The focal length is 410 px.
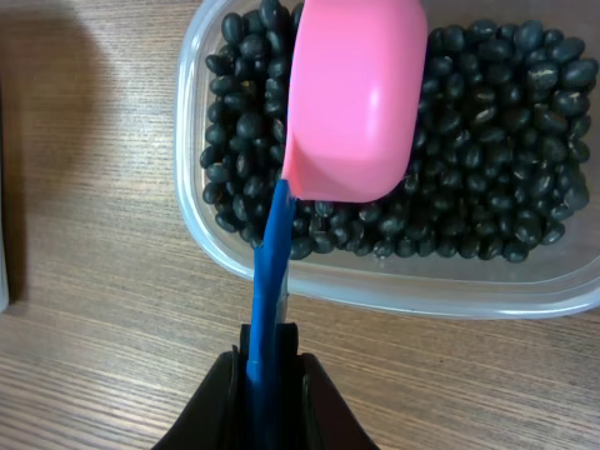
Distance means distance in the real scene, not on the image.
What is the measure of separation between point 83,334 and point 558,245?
0.273 metres

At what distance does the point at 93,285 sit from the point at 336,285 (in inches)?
7.33

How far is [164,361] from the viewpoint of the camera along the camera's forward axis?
0.249 meters

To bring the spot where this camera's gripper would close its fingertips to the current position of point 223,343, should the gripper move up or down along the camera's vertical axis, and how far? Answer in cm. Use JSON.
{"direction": "down", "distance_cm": 3.5}

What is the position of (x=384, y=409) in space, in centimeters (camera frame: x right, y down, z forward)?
(4.4, 9.8, 21.9)

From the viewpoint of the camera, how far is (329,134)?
0.396 feet

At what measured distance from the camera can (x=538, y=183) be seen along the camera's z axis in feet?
0.520

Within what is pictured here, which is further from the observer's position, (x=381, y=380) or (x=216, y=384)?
(x=381, y=380)

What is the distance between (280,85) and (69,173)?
17.9 cm

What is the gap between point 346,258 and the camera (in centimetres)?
16.8

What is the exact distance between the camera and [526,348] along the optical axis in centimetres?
19.9

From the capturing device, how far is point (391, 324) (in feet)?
0.699

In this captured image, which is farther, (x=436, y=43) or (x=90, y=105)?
(x=90, y=105)

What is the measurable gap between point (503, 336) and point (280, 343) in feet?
0.513

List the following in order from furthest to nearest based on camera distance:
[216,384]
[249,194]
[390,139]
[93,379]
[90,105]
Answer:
[93,379]
[90,105]
[249,194]
[390,139]
[216,384]

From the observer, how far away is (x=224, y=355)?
0.087m

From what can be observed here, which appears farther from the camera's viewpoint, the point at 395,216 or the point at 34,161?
the point at 34,161

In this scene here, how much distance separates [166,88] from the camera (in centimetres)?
22.9

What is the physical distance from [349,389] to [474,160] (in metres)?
0.134

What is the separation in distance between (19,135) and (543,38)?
0.297 m

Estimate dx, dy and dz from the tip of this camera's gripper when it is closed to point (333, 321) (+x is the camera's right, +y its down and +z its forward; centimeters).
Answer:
(2.5, 1.7, 12.6)

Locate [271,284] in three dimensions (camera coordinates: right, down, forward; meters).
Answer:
(-0.006, 0.013, 0.086)

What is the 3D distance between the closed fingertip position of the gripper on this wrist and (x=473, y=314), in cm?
7.5

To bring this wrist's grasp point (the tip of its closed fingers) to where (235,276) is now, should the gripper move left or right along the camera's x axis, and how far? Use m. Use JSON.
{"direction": "left", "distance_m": 0.030}

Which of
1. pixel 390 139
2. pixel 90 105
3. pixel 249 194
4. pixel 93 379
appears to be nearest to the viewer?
pixel 390 139

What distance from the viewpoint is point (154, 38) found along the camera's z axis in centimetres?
22.7

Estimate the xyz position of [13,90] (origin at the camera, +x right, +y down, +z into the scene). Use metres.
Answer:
(-0.193, -0.090, 0.256)
